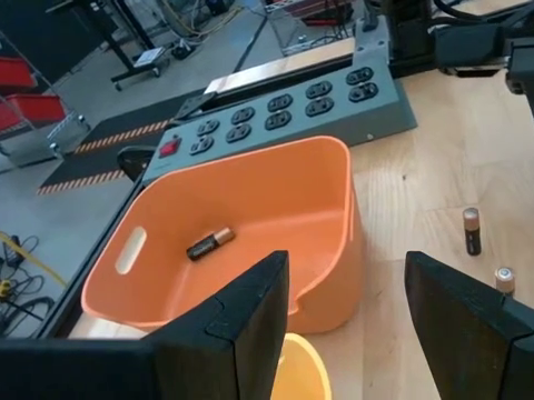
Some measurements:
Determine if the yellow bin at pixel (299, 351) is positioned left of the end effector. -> yes
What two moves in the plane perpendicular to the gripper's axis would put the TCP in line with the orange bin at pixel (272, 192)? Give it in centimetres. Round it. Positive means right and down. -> (-6, 5)
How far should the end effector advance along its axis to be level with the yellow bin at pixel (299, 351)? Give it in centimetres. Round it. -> 4
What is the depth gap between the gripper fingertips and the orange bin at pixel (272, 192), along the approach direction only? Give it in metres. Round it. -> 0.22
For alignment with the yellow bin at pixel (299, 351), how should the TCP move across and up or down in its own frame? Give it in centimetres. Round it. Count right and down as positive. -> (-2, 7)
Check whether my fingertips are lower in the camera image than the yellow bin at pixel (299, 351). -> no
